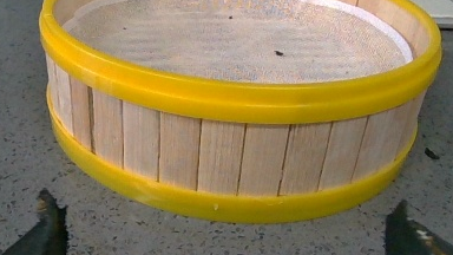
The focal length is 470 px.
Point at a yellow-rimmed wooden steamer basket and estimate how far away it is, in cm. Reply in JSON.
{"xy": [218, 149], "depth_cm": 19.1}
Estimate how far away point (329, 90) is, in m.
0.181
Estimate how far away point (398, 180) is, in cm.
24.2
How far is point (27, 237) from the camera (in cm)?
8.8
